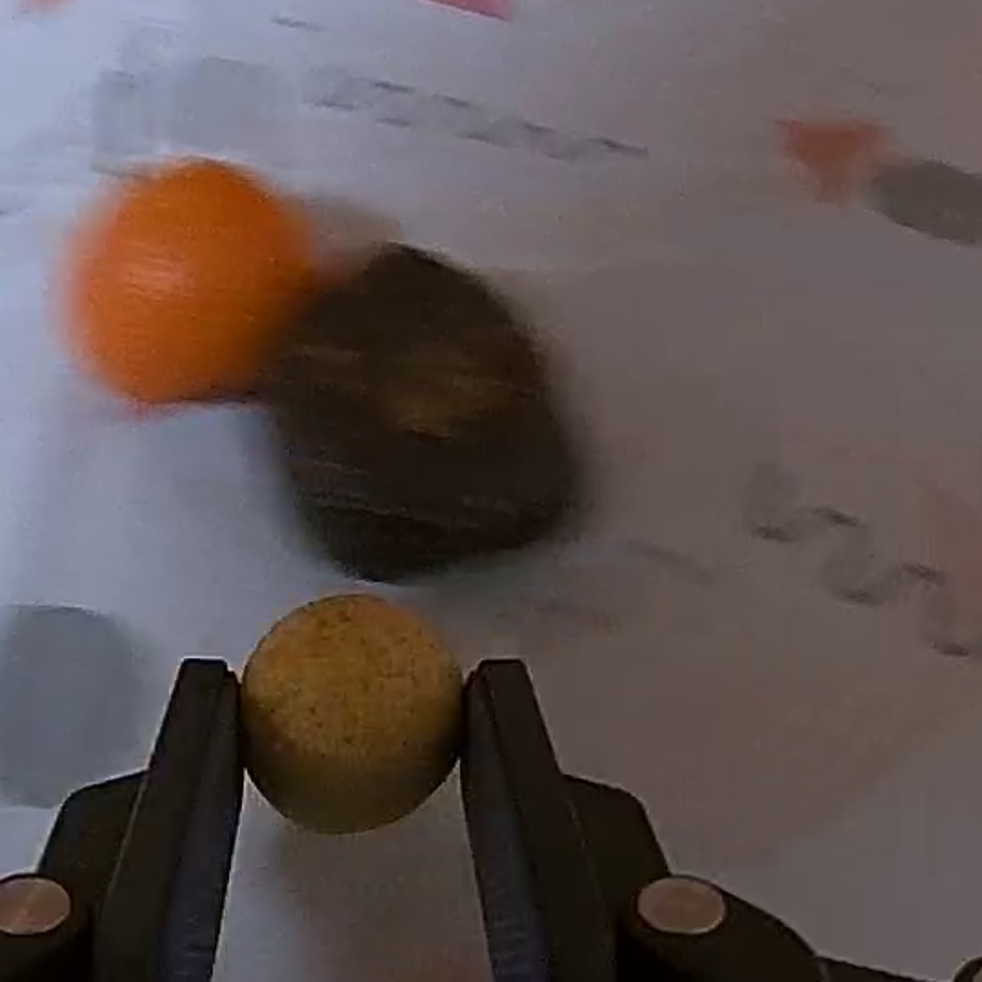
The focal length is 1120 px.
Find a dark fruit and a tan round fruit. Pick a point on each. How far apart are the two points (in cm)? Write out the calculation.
Dark fruit: at (428, 448), depth ≈ 15.1 cm
Tan round fruit: at (348, 686), depth ≈ 11.3 cm
Gap across the image ≈ 2.5 cm
Depth gap = 15.1 − 11.3 = 3.8 cm
Straight-line distance = √(gap across the image² + depth gap²) = √(2.5² + 3.8²) = 4.5 cm
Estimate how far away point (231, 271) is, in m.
0.163
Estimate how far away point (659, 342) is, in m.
0.187
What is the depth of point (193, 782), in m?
0.096
